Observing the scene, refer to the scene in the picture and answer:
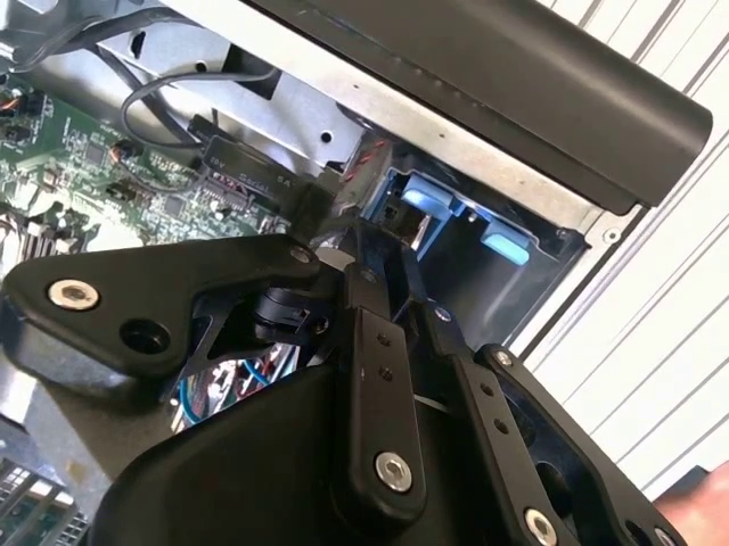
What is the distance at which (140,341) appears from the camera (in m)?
0.07

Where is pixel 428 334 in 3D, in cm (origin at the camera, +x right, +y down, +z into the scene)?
(1.7, 1.6, 11.4)

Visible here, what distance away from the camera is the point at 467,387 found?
0.09m

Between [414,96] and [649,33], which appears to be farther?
[649,33]

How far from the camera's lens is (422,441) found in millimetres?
83

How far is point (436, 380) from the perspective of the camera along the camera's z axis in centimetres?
10.2

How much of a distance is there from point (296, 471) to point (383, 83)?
0.345ft

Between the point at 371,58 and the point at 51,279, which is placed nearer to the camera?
the point at 51,279

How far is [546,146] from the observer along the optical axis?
0.13 meters

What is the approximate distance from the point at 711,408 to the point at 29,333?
43.9cm

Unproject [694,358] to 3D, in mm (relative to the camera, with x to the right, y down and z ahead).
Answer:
(246, 65, 331)

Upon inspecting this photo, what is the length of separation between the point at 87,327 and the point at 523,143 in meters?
0.12

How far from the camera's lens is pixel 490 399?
0.09 meters

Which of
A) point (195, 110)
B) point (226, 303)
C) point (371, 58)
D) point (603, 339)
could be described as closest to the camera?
point (226, 303)

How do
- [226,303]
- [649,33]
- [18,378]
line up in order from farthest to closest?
[649,33] → [226,303] → [18,378]

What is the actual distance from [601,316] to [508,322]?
195 mm

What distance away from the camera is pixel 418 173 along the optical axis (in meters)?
0.15

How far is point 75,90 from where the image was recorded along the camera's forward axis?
0.967ft

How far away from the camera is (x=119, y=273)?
0.255 feet

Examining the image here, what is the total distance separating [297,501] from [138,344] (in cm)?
3.5

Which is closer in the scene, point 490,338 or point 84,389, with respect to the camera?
point 84,389

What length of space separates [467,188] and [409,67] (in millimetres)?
45

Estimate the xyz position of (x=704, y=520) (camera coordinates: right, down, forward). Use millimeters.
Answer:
(387, 283, 507)
